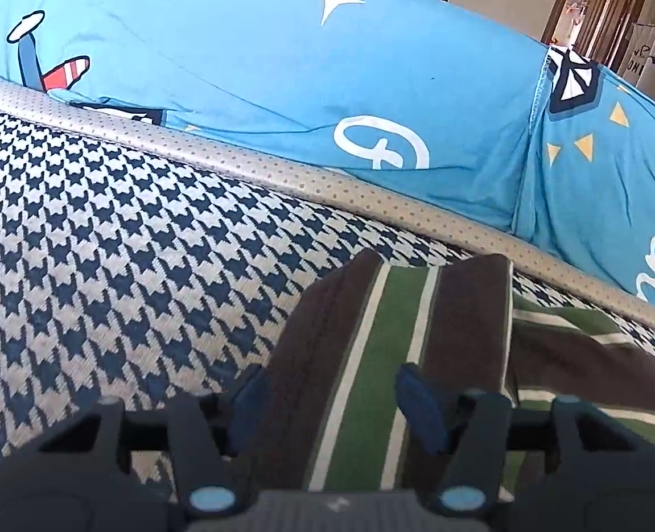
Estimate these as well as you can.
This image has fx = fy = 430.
I'd like the distance from the camera to the point at (314, 210). Answer in inches. Roughly is fine.

Maybe 12 inches.

What's the camera-distance offset of the point at (63, 177) beyond the point at (0, 332), in inches? Roughly is fine.

The point at (63, 177) sits 4 inches further back.

How distant is the point at (126, 392) from the point at (263, 353), in inches? Roughly is fine.

I'd say 3 inches.

Compared with the point at (263, 353), is the point at (544, 194) farther from the camera? (Y/N)

Y

I need to know: is the shirt near (384, 338) nearer the camera than the point at (126, 392) is? (Y/N)

N

What's the distance from my viewpoint to the point at (50, 133), in inches? Roughly is fine.

12 inches or so.

